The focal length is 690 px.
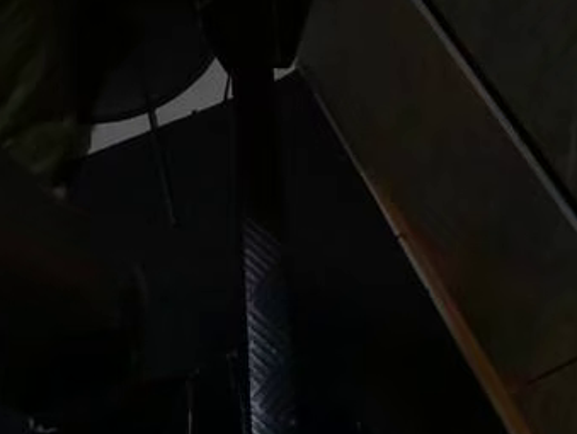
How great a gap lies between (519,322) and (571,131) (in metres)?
0.192

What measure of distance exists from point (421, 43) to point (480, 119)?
0.260ft

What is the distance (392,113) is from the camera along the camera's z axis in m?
0.641

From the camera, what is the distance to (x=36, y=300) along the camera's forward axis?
0.330m

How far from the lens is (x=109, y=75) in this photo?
0.859 metres

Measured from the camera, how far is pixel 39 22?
0.697m

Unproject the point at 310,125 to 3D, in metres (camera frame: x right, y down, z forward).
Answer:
(0.023, -0.109, 0.843)

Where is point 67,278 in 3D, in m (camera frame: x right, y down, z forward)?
(-0.115, 0.031, 0.344)

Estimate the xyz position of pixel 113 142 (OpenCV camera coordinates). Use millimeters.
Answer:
(-218, -93, 836)

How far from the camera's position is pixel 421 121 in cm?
58.7

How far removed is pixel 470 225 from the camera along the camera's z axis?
1.881ft

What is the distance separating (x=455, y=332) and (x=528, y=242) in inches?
10.34

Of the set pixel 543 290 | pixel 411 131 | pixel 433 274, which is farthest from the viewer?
pixel 433 274

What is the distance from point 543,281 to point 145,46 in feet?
1.916

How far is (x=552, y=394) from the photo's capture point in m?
0.549

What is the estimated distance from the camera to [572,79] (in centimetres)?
40.0

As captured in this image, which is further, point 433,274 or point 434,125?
point 433,274

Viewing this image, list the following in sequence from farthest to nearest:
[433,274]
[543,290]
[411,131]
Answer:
[433,274], [411,131], [543,290]

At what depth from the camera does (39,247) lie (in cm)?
31.9

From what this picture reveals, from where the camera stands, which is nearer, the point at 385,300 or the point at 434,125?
the point at 434,125

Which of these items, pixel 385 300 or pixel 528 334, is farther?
pixel 385 300

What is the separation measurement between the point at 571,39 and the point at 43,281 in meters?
0.301

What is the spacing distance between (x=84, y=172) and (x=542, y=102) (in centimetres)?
55.2
